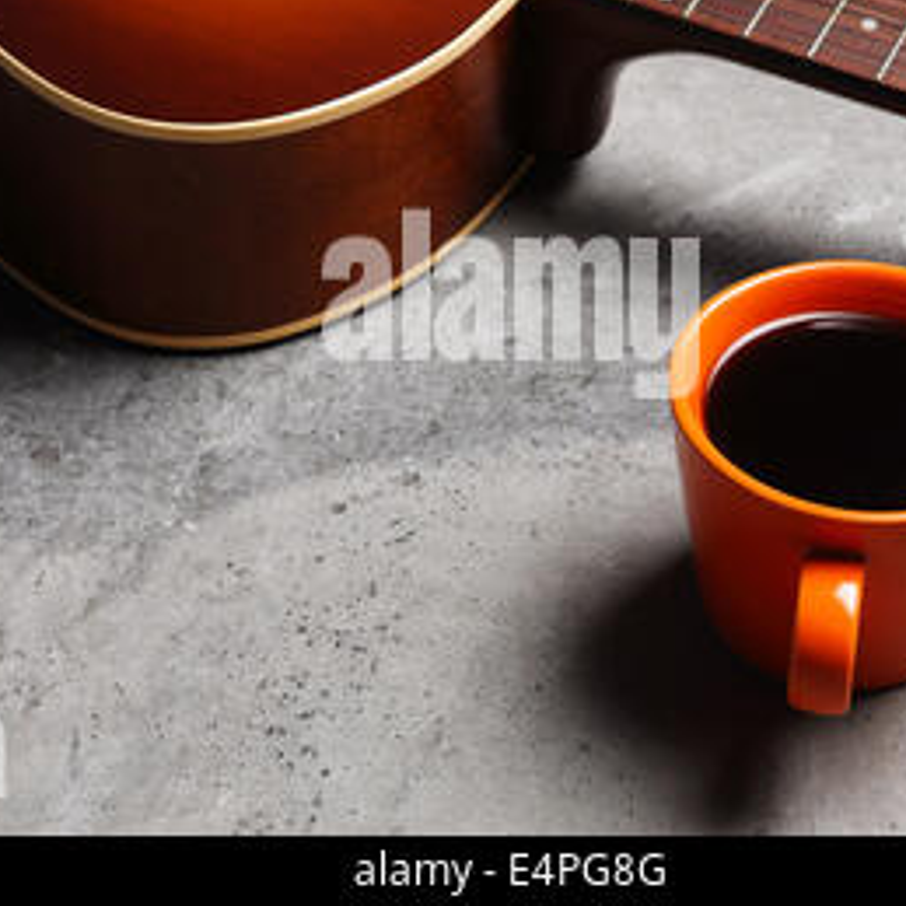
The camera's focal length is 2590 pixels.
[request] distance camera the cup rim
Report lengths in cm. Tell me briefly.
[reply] From where the picture was taken, the cup rim is about 57.6 cm away.
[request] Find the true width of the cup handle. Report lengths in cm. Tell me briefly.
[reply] The cup handle has a width of 1.4 cm.
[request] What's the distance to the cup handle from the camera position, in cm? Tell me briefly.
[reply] The cup handle is at a depth of 57.6 cm.
